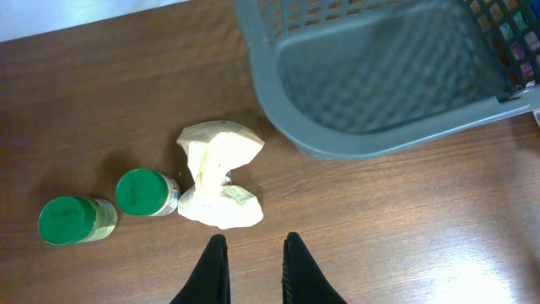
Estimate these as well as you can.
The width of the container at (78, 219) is 6 centimetres.
